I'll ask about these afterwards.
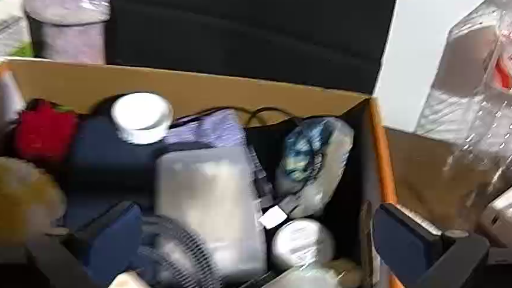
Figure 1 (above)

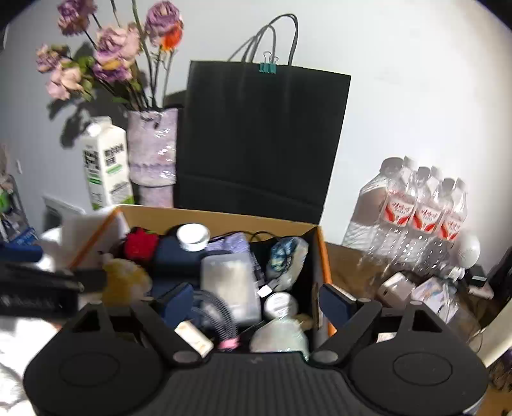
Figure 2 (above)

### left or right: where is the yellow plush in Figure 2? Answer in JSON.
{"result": "left"}

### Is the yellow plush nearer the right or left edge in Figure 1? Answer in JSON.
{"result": "left"}

